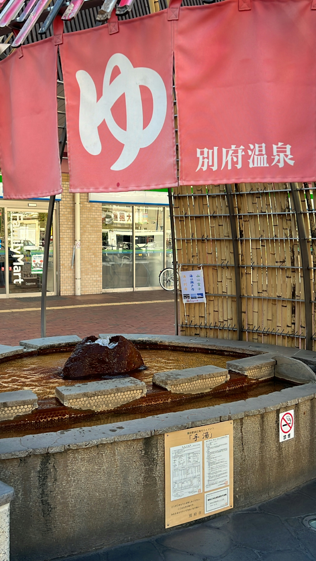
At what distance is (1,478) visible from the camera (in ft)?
12.2

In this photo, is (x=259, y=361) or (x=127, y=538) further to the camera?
(x=259, y=361)

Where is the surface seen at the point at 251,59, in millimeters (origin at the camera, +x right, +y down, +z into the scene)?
(565, -1342, 3266)

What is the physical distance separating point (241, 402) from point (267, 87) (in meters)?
2.78

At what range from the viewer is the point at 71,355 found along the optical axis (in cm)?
609

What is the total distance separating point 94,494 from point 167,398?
1458 mm

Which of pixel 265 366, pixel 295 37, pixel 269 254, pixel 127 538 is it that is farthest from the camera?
pixel 269 254

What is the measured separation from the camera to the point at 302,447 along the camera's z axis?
16.9 ft

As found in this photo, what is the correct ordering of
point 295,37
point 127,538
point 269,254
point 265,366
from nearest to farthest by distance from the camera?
point 295,37
point 127,538
point 265,366
point 269,254

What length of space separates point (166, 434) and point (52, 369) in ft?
7.88

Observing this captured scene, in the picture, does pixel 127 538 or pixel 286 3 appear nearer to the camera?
pixel 286 3

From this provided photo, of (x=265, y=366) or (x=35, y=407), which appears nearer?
(x=35, y=407)

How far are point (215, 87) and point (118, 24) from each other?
777 millimetres

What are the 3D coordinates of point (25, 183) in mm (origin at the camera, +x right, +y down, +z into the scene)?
(-989, -724, 3964)

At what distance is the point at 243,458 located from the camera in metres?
4.63

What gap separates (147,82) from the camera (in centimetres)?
350

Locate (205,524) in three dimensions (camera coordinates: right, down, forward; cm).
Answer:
(38, 198, 435)

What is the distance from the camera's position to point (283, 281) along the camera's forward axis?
7.16 m

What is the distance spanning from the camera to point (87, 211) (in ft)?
59.0

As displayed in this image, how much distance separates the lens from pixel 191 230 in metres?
8.01

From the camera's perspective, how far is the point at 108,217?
61.6 feet

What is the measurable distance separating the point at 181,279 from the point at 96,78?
4.75 meters

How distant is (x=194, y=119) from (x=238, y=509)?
3.23 m
